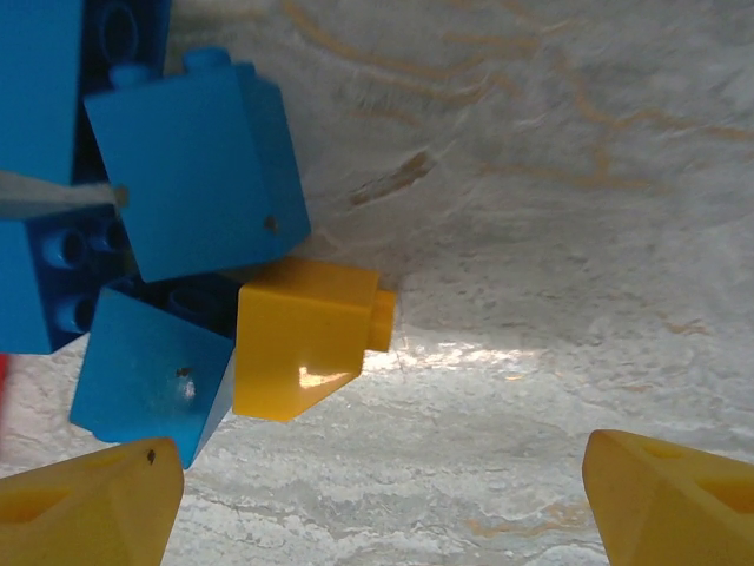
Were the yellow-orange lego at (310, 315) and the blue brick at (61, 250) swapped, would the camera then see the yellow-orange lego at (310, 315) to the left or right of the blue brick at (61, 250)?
Left.

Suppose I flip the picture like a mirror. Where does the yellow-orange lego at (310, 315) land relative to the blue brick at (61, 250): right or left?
Left.

